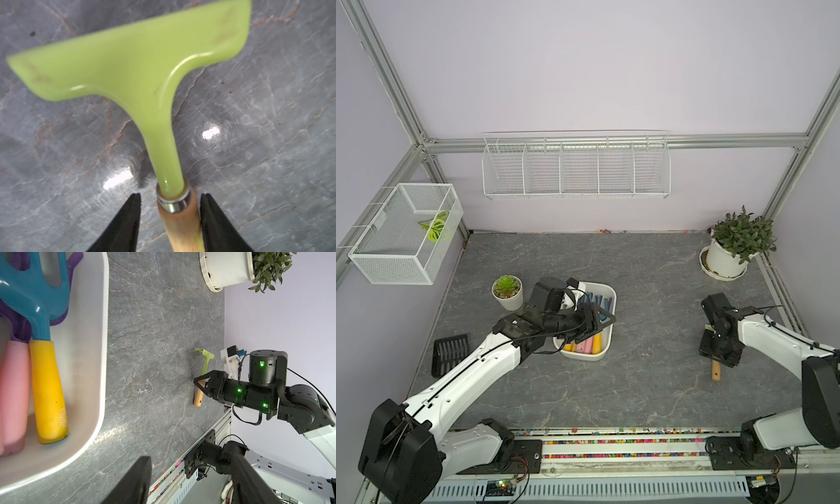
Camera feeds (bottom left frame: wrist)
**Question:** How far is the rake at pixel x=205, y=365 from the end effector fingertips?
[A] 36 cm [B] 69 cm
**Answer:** A

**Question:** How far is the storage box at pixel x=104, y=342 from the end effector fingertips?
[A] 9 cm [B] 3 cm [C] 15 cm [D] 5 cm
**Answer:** C

